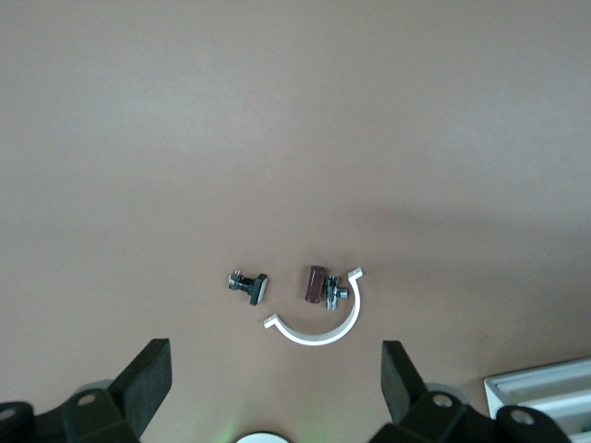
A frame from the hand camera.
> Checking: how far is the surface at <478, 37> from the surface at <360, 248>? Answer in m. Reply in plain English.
The surface at <360, 248> lies at a distance from the surface at <478, 37> of about 0.388 metres.
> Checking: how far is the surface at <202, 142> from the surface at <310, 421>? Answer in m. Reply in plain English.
The surface at <310, 421> lies at a distance from the surface at <202, 142> of about 0.565 metres.
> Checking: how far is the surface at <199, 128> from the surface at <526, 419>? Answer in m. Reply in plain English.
The surface at <526, 419> lies at a distance from the surface at <199, 128> of about 0.591 metres.
